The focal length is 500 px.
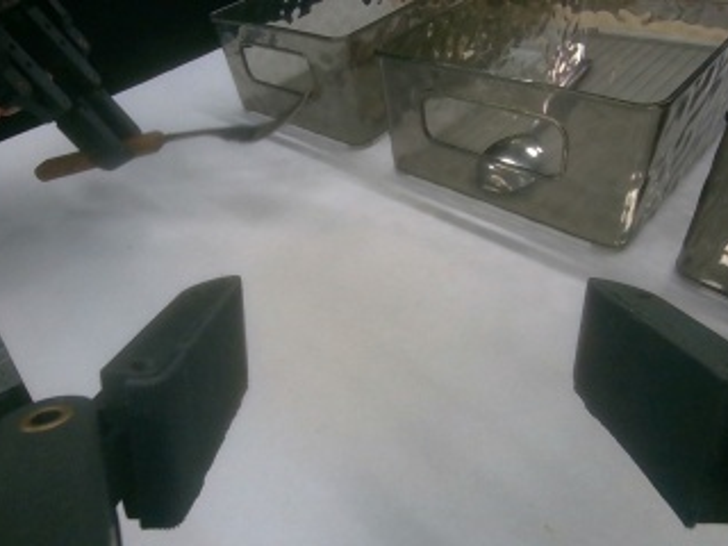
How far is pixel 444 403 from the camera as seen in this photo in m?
0.20

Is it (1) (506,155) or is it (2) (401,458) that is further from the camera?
(1) (506,155)

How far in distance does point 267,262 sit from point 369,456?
0.425ft

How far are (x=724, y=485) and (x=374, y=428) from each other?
0.452ft

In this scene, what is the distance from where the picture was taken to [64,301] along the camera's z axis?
0.28m

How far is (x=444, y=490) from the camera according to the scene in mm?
174

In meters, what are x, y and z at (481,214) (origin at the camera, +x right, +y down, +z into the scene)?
(0.066, -0.032, 0.277)

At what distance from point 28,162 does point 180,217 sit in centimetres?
19.8

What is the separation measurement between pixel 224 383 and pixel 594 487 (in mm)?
142

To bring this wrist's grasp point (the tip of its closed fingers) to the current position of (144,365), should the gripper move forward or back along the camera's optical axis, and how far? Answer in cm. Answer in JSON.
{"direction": "back", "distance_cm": 4.6}

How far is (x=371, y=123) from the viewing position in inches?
13.52

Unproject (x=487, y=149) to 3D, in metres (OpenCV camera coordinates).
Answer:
(0.068, -0.068, 0.270)

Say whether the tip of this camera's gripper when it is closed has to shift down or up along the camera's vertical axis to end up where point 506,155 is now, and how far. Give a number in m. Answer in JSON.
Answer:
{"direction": "up", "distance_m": 0.069}

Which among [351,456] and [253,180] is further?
[253,180]

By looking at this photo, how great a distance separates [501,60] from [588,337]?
324 millimetres

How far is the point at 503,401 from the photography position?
195 millimetres

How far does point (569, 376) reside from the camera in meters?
0.20

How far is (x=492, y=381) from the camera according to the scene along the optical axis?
0.20 m

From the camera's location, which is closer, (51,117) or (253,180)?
(51,117)

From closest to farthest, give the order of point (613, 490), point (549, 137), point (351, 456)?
point (613, 490) → point (351, 456) → point (549, 137)

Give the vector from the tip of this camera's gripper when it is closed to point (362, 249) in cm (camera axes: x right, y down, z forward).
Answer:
(-1.0, -2.0, 16.0)

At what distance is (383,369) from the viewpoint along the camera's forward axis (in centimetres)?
21.5

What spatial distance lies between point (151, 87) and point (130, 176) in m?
0.18

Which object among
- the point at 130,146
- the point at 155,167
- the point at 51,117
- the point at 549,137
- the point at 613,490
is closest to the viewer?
the point at 613,490

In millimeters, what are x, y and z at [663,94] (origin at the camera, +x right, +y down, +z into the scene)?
(205, -123, 336)

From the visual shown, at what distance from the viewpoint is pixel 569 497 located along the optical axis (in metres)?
0.17

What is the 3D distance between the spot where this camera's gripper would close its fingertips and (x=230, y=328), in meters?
0.04
